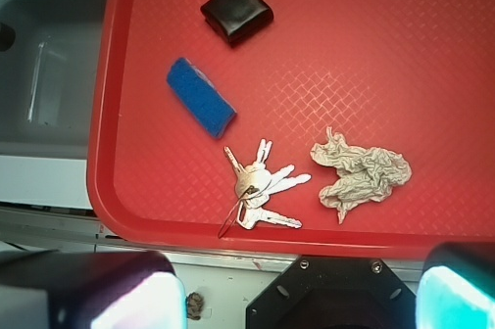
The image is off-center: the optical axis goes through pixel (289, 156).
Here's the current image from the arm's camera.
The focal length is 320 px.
Query: Can you work out the 3D position of the paper ball relative to the camera? Please use x right, y down, z forward and give the numbers in centimetres.
Result: (5.8, 1.5, 25.8)
Query: how far is the sponge from the camera along each axis (x right, y down, z forward)? give three numbers in centimetres.
Result: (-7.3, -5.0, 26.9)
Query: If the camera's axes are x right, y down, z forward, what are the coordinates of the keys relative to the camera, in centimetres?
Result: (-2.6, 2.8, 27.6)
